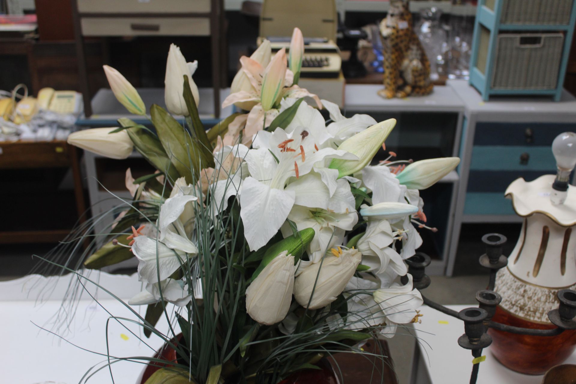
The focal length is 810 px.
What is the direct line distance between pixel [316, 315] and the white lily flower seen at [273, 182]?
0.18 meters
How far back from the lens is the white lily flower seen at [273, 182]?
0.99 meters
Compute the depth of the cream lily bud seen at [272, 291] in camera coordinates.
0.95 meters
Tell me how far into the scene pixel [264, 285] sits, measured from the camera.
0.95 meters
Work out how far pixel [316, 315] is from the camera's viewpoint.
1.03 meters
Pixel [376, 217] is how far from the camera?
1.01 meters
